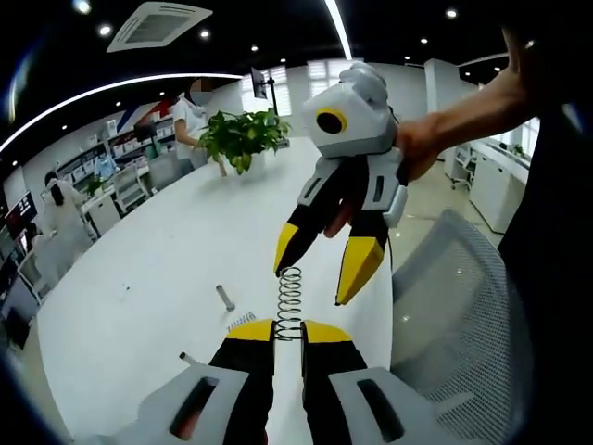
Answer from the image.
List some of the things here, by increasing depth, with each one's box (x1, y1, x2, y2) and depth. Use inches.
- green potted plant: [200, 111, 290, 175], 26.6 in
- black monitor: [251, 68, 268, 99], 63.5 in
- gray mesh chair: [148, 151, 182, 191], 88.9 in
- black monitor: [133, 121, 157, 141], 104.5 in

